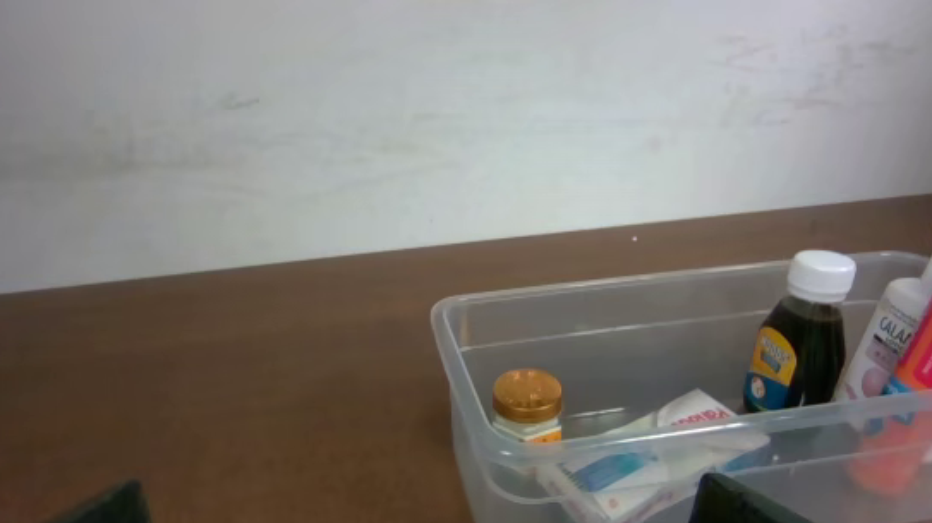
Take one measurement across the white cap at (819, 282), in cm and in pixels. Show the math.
Actual span ~ 2.9 cm
Edges: (816, 300), (826, 251)
Span in the image = sqrt((826 - 816)**2 + (300 - 251)**2) = 50 px
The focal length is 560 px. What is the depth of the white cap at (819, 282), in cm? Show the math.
Distance from the camera = focal length * actual span / span in the image = 560 * 2.9 / 50 = 32.5 cm
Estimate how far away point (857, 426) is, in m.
0.23
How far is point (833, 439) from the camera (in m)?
0.24
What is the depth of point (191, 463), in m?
0.35
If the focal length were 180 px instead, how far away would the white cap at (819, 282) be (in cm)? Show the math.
Distance from the camera = focal length * actual span / span in the image = 180 * 2.9 / 50 = 10.4 cm
